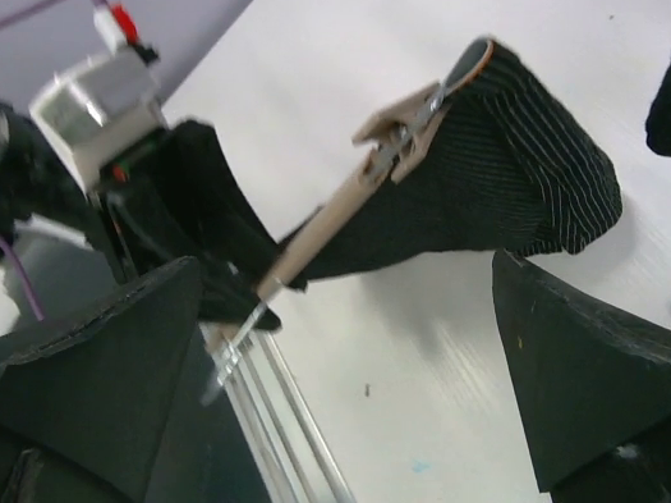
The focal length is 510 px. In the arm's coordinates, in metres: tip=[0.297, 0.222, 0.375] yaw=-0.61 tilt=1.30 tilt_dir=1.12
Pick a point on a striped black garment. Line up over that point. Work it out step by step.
Striped black garment: pixel (552, 207)
Spot straight below the gripper: (565, 351)
Gap right in the picture ≈ 0.028 m (as if seen from straight overhead; perspective puts the point's pixel left of the landing spot)
Gap up in the picture ≈ 0.082 m
Picture right, in the arm's axes = (cos(yaw), sin(yaw)) = (cos(-0.61), sin(-0.61)) = (0.820, -0.573)
Picture up, in the arm's axes = (-sin(yaw), cos(yaw)) = (0.573, 0.820)
Move = gap right × picture right + gap up × picture up = 0.028 × (0.820, -0.573) + 0.082 × (0.573, 0.820) = (0.070, 0.051) m
New position = tip + move = (0.297, 0.222) + (0.070, 0.051) = (0.367, 0.273) m
Length of the move = √(0.070² + 0.051²) = 0.087 m
Already lined up (within 0.02 m)? 0.087 ≥ 0.02, so no
